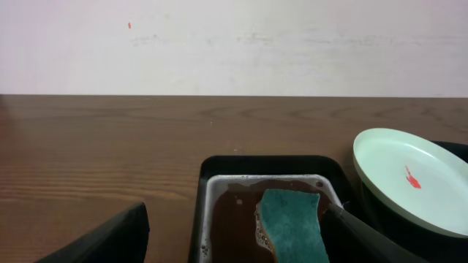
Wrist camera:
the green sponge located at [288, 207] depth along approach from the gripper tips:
0.135 m
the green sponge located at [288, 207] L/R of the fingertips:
right
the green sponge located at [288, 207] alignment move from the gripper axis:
right 0.061 m / down 0.124 m
